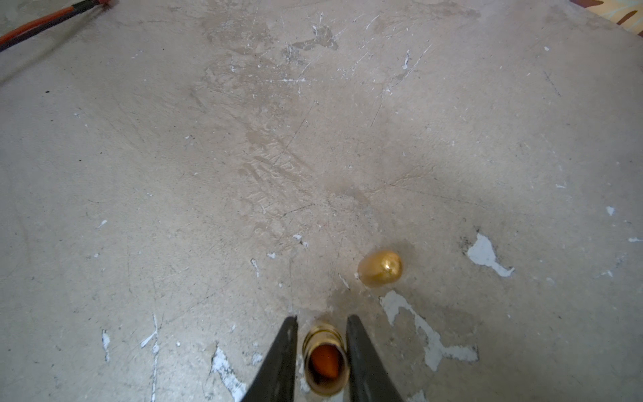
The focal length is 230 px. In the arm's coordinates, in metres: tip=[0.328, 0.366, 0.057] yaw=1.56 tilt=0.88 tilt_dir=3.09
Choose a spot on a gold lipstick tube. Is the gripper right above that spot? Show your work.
Gold lipstick tube: pixel (325, 361)
Where the gripper would land: (321, 329)
Offset right in the picture ≈ 0.001 m
Offset up in the picture ≈ -0.009 m
Picture right, in the arm's axes = (cos(yaw), sin(yaw)) = (cos(1.56), sin(1.56)) = (0.011, 1.000)
Picture up, in the arm's axes = (-sin(yaw), cos(yaw)) = (-1.000, 0.011)
Move = offset right * picture right + offset up * picture up = 0.001 * (0.011, 1.000) + (-0.009) * (-1.000, 0.011) = (0.009, 0.001) m
Goal = tip + move = (0.328, 0.366) + (0.009, 0.001) = (0.337, 0.367) m
Distance to move = sqrt(0.009^2 + 0.001^2) = 0.009 m
Lined up (within 0.02 m)? 0.009 < 0.02, so yes
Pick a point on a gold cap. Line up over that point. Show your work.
Gold cap: pixel (379, 267)
Where the gripper would land: (321, 329)
Offset right in the picture ≈ 0.031 m
Offset up in the picture ≈ 0.025 m
Picture right, in the arm's axes = (cos(yaw), sin(yaw)) = (cos(1.56), sin(1.56)) = (0.011, 1.000)
Picture up, in the arm's axes = (-sin(yaw), cos(yaw)) = (-1.000, 0.011)
Move = offset right * picture right + offset up * picture up = 0.031 * (0.011, 1.000) + 0.025 * (-1.000, 0.011) = (-0.025, 0.031) m
Goal = tip + move = (0.328, 0.366) + (-0.025, 0.031) = (0.303, 0.397) m
Distance to move = sqrt((-0.025)^2 + 0.031^2) = 0.040 m
Lined up before moving (within 0.02 m)? 0.040 >= 0.02, so no
